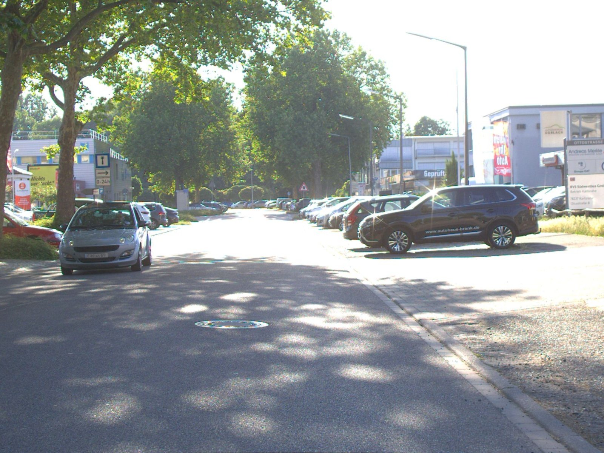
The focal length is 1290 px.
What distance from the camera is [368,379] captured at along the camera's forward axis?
11129mm

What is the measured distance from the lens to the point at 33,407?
9578mm

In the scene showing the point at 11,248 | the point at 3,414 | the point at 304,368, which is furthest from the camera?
the point at 11,248

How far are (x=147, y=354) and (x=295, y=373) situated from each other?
1.86 metres

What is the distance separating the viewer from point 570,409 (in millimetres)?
9590

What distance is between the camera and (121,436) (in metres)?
8.36

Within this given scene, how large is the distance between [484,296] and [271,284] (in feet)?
15.7

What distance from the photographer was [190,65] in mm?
52014

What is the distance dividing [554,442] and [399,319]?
7.89 meters

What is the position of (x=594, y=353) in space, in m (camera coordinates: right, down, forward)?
(2.75, 1.18, 12.18)

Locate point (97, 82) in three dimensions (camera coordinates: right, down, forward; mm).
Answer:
(-8427, -5875, 53193)

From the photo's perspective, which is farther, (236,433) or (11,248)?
(11,248)

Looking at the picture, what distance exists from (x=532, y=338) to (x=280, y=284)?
29.9ft

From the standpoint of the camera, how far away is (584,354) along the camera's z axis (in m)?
12.2

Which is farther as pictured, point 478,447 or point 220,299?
point 220,299

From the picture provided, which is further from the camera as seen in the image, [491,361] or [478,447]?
[491,361]

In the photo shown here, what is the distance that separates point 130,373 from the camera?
11.3 meters

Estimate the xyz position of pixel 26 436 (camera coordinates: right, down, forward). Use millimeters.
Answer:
(-1789, 1357, 8392)

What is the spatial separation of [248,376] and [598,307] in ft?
21.2

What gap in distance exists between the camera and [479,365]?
39.0ft

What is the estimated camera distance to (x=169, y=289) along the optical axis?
2070 centimetres

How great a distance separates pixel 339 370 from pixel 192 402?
2142mm

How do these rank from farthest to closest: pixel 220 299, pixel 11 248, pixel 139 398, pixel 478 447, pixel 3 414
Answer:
1. pixel 11 248
2. pixel 220 299
3. pixel 139 398
4. pixel 3 414
5. pixel 478 447
